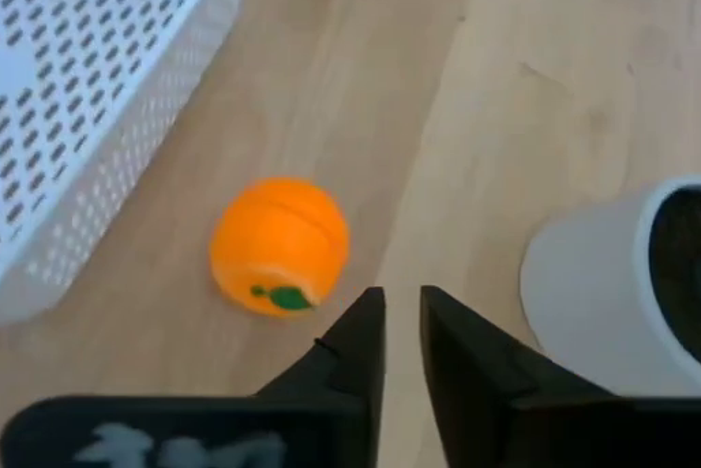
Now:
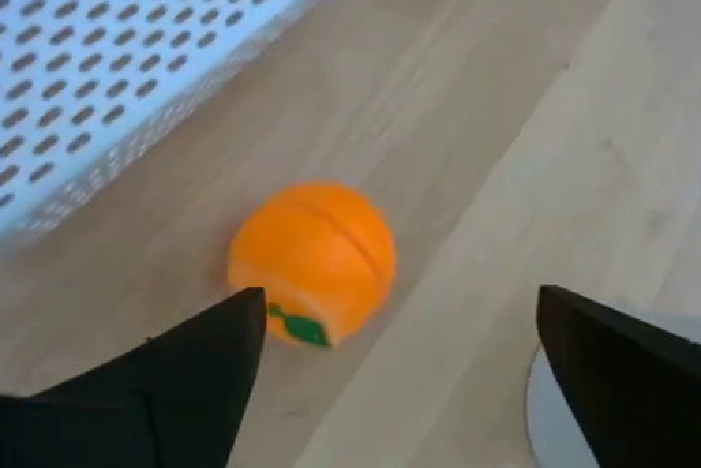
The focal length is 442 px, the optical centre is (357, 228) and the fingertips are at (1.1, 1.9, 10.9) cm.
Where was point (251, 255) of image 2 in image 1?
[226, 253]
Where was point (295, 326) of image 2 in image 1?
[280, 299]
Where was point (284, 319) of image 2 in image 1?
[269, 296]
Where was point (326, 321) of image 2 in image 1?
[303, 287]
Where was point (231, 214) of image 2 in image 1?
[210, 230]
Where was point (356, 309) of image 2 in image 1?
[324, 269]
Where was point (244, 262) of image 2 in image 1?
[222, 260]
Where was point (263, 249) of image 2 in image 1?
[235, 241]
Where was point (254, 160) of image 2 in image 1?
[215, 181]
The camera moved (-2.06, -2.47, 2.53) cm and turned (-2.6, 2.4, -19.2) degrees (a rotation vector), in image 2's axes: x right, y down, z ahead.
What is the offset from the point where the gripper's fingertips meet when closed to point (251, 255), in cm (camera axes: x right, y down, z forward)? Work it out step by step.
Same point in image 1: (226, 253)
Lens distortion: small
Without the rotation = (226, 253) rotated by (2.6, -2.4, 19.2) degrees = (208, 185)
Disparity in y = 185 − 255 = -70 px
Pixels from centre = 185 − 228 = -43 px
Depth = (focal length × move down − pixels from centre × move ahead) / disparity = (442 × (-2.47) − (-43) × 2.53) / (-70) = (-1091.74 − (-108.79)) / (-70) = -982.95 / (-70) = 14.0 cm
Right of the camera = (x − centre x) × depth / focal length = (251 − 357) × 14.0 / 442 = -3.4 cm
Down from the camera = (y − centre y) × depth / focal length = (255 − 228) × 14.0 / 442 = 0.9 cm
Offset = (right, down, depth) − fingertips = (-3.4, 0.9, 14.0) − (1.1, 1.9, 10.9) = (-4.5, -1.0, 3.1) cm
Between the fingers? no
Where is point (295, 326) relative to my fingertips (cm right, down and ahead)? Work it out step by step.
Same point in image 1: (280, 299)
Lens distortion: small
Without the rotation = (280, 299) rotated by (2.6, -2.4, 19.2) degrees = (246, 247)
Disparity in y = 247 − 326 = -79 px
Pixels from centre = 247 − 228 = 19 px
Depth = (focal length × move down − pixels from centre × move ahead) / disparity = (442 × (-2.47) − 19 × 2.53) / (-79) = (-1091.74 − 48.07) / (-79) = -1139.81 / (-79) = 14.4 cm
Right of the camera = (x − centre x) × depth / focal length = (295 − 357) × 14.4 / 442 = -2.0 cm
Down from the camera = (y − centre y) × depth / focal length = (326 − 228) × 14.4 / 442 = 3.2 cm
Offset = (right, down, depth) − fingertips = (-2.0, 3.2, 14.4) − (1.1, 1.9, 10.9) = (-3.1, 1.3, 3.5) cm
Between the fingers? no
